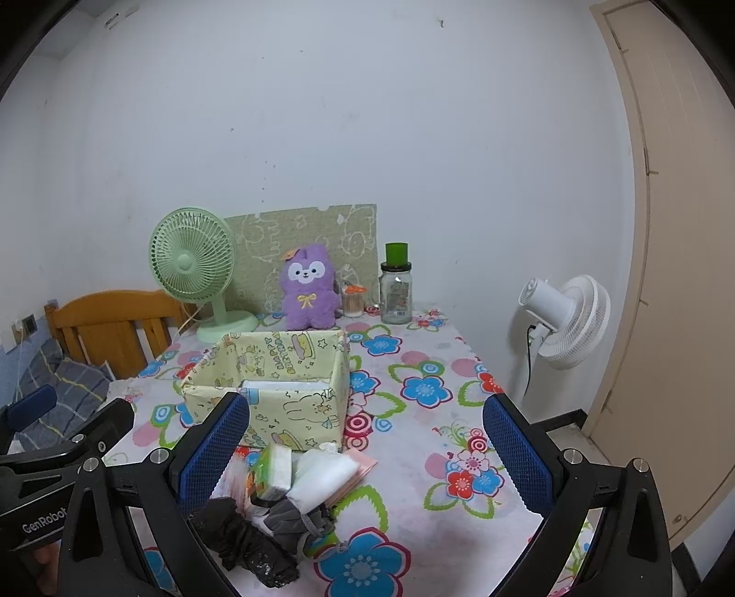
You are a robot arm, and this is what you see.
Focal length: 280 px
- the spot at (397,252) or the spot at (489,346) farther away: spot at (489,346)
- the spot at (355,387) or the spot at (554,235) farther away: spot at (554,235)
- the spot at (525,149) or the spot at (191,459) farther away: spot at (525,149)
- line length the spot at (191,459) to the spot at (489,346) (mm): 942
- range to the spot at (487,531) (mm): 195
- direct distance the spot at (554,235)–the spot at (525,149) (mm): 298
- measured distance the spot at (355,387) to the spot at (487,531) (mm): 299
